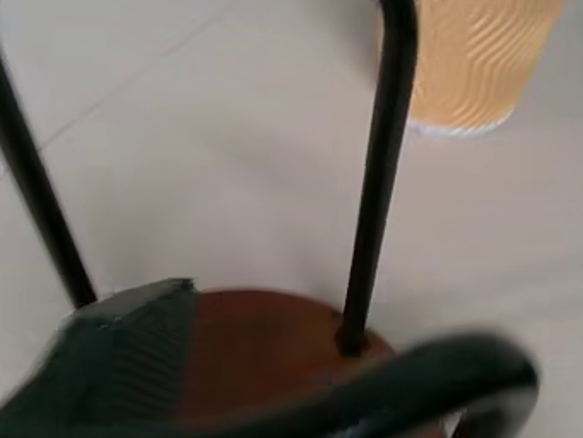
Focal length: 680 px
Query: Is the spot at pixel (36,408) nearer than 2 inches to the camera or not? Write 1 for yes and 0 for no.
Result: 0
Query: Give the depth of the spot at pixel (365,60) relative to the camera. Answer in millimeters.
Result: 284 millimeters
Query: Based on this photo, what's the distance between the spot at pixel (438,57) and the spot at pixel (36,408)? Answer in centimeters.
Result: 19.1 centimeters
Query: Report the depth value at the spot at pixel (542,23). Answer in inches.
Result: 8.7 inches
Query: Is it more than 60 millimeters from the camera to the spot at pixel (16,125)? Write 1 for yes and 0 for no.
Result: 1
